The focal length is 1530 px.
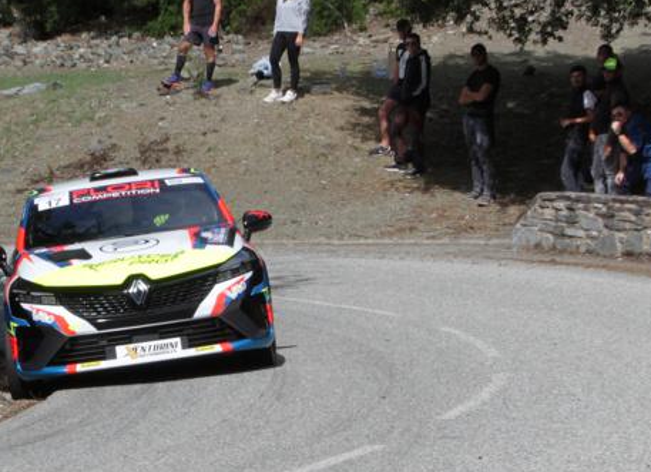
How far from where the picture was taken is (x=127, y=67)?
1324 inches

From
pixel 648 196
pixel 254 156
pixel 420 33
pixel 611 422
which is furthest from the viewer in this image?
pixel 420 33

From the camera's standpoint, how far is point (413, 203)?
23.4 m

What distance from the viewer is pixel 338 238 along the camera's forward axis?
22161 mm

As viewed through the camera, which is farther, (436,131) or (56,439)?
(436,131)

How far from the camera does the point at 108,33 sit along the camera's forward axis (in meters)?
41.4

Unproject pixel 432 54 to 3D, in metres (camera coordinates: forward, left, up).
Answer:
(34.82, -2.44, 4.13)

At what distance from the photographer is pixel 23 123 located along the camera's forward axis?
29098 millimetres

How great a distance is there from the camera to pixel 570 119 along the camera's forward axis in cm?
2048

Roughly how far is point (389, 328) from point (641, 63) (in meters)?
20.0

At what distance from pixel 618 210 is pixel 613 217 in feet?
0.45

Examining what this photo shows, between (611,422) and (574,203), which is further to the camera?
(574,203)

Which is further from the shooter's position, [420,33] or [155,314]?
[420,33]

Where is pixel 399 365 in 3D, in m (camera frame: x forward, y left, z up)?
(11.66, -0.56, -0.98)

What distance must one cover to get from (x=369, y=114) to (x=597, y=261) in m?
10.1

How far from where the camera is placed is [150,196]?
1255 centimetres

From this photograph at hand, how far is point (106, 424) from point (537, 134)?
19044mm

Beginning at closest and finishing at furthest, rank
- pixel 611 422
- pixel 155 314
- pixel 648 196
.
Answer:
pixel 611 422, pixel 155 314, pixel 648 196

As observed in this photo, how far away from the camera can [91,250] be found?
11.6 m

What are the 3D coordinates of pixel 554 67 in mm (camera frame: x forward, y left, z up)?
(33088, -4957, 3634)

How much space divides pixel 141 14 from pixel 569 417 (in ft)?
113

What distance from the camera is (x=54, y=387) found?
1172 centimetres

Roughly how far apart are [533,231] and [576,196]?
0.89 meters
